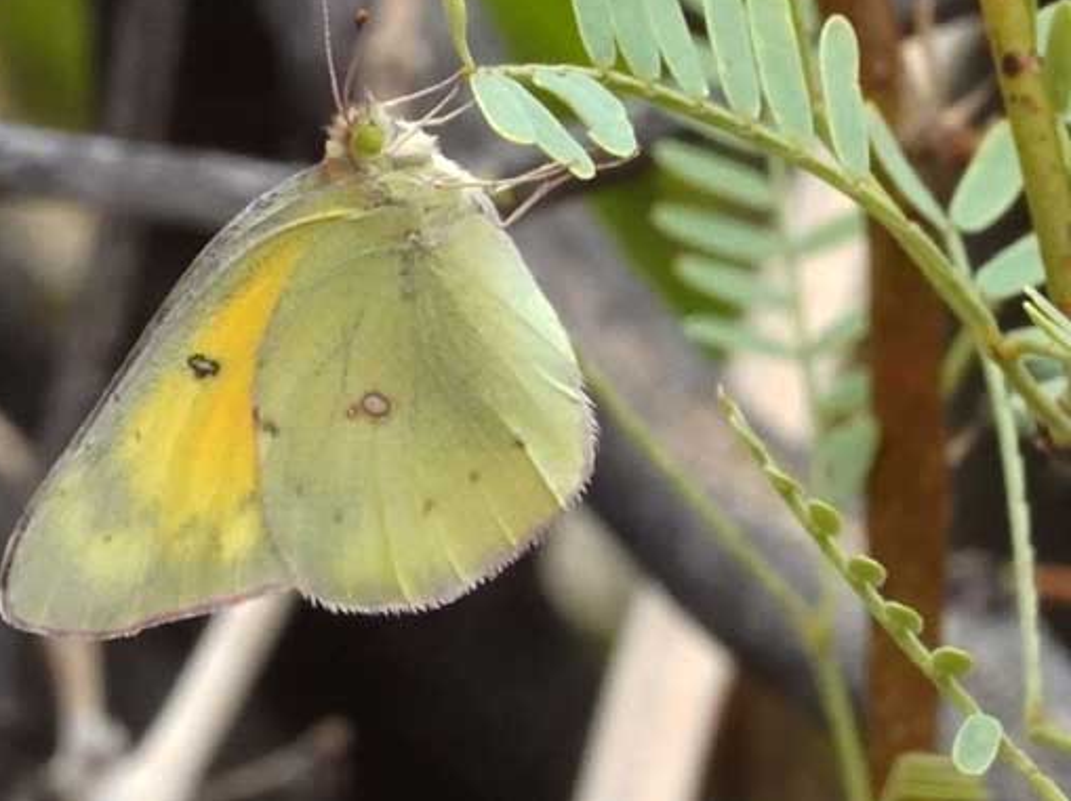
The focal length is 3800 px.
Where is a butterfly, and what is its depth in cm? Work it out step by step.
Position in the image: (318, 411)
Endpoints: (15, 625), (524, 268)
Size in the image = √((524 − 15)² + (625 − 268)²) = 622 px
Physical size ≈ 3.4 cm
Distance = focal length × physical size / size in the image = 3800 × 3.4 / 622 = 20.8 cm
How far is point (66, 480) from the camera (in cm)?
20.5
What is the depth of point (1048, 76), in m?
0.159
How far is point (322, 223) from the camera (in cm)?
20.7
